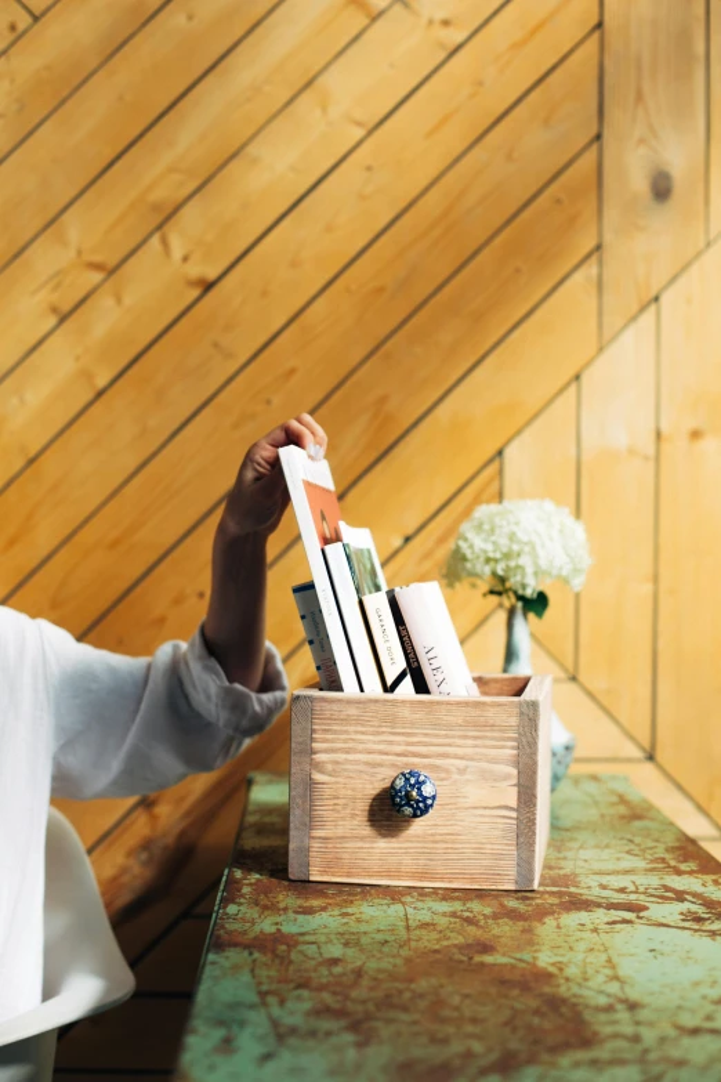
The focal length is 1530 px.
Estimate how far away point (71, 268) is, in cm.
188.5
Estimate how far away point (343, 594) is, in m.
1.358
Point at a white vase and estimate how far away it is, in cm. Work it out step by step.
Location: (525, 669)
Edges: (508, 610), (565, 774)
Apparent size = √((565 − 508)² + (774 − 610)²) = 174 px
Physical size ≈ 19.1 cm
Distance from the camera = focal length × physical size / apparent size = 1530 × 19.1 / 174 = 167.9 cm
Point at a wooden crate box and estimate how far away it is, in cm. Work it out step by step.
Location: (463, 775)
Edges: (292, 798), (549, 775)
Apparent size = √((549 − 292)² + (798 − 775)²) = 258 px
Physical size ≈ 22.6 cm
Distance from the camera = focal length × physical size / apparent size = 1530 × 22.6 / 258 = 134.0 cm
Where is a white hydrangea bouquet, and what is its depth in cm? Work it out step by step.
Location: (521, 575)
Edges: (510, 500), (554, 788)
Apparent size = √((554 − 510)² + (788 − 500)²) = 291 px
Physical size ≈ 31.3 cm
Distance from the camera = focal length × physical size / apparent size = 1530 × 31.3 / 291 = 164.6 cm
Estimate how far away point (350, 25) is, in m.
1.876
